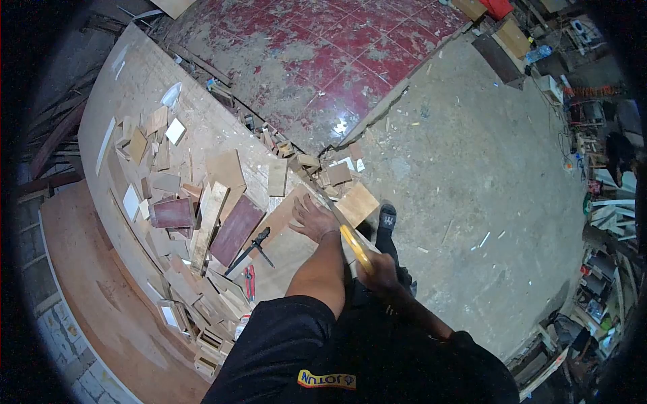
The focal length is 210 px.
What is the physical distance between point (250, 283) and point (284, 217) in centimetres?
27.0

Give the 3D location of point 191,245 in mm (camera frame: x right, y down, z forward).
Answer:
(-541, 138, 639)

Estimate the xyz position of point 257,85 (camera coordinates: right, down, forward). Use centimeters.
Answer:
(-50.4, -80.3, 110.2)

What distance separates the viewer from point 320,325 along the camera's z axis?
0.239 meters

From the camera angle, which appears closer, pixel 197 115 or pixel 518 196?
pixel 197 115

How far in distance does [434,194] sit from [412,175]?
0.708ft

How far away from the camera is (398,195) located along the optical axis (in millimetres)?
1337

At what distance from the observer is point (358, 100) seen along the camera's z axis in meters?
1.096

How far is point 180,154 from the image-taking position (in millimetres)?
609

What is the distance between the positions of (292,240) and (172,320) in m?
0.731

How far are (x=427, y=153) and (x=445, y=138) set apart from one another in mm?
189

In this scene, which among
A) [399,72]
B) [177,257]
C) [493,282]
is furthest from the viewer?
[493,282]

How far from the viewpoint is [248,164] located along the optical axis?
61.8cm

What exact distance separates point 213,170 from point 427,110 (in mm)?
1306

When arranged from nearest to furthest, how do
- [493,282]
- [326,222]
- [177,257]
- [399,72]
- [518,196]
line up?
[326,222]
[177,257]
[399,72]
[518,196]
[493,282]

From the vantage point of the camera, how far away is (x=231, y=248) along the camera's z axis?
25.63 inches

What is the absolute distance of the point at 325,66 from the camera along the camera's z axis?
1058 mm

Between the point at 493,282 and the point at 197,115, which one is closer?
the point at 197,115

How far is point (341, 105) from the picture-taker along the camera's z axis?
3.656 ft

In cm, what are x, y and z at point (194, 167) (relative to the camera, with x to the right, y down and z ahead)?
(-51.2, -15.2, 61.8)

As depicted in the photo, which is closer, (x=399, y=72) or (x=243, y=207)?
(x=243, y=207)

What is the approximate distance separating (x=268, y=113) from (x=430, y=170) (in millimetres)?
1121

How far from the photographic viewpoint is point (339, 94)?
1.100 meters
